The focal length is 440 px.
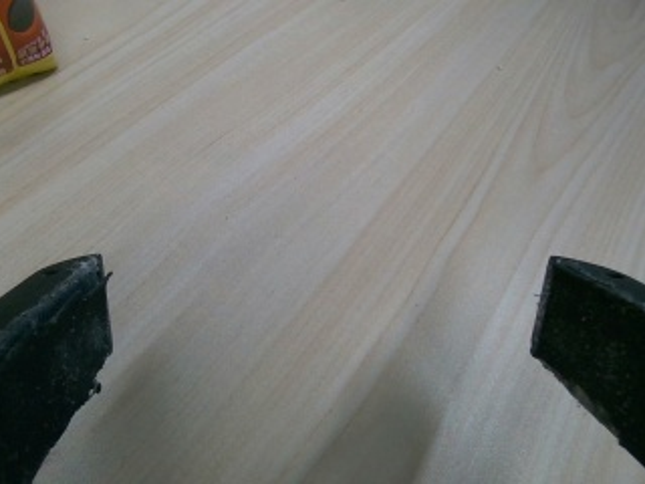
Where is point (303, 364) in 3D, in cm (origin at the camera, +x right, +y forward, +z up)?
(-0.5, 11.5, -3.2)

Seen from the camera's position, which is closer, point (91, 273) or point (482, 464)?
point (91, 273)

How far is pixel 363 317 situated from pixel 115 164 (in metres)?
0.090

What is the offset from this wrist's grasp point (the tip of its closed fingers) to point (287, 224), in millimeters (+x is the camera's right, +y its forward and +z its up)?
(-10, 22, 13)

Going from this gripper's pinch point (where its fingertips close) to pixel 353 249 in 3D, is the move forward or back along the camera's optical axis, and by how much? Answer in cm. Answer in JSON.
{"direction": "forward", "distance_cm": 2.2}

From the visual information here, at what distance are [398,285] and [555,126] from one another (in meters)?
0.106

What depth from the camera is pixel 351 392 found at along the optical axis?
0.114 metres

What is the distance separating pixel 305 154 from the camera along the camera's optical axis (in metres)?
0.151

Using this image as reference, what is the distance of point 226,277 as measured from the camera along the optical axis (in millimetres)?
123

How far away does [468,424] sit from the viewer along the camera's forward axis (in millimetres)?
116

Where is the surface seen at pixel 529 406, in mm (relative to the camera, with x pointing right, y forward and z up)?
(55, 122, -44)

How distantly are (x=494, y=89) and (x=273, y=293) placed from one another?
13.3cm

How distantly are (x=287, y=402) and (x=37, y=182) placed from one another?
98 millimetres

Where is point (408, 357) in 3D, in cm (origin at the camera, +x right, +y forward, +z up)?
(2.3, 12.2, -3.2)

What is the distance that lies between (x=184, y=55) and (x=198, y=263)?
90 mm

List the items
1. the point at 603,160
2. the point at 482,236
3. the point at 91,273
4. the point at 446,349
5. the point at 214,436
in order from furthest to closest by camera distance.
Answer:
1. the point at 603,160
2. the point at 482,236
3. the point at 446,349
4. the point at 214,436
5. the point at 91,273

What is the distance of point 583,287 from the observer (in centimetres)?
8.2

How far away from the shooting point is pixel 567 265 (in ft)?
0.281

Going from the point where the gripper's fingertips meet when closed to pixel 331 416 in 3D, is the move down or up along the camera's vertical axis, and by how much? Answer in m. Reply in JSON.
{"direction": "down", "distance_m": 0.036}

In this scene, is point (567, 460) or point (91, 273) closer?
point (91, 273)

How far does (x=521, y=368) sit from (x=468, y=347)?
0.051ft

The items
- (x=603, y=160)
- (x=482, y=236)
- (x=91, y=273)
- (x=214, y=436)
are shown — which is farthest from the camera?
(x=603, y=160)

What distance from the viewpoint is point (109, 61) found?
155 millimetres

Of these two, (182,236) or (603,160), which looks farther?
(603,160)

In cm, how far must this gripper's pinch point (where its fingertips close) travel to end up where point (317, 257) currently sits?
1.8

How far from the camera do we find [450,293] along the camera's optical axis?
0.443 feet

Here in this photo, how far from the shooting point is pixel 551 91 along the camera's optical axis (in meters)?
0.195
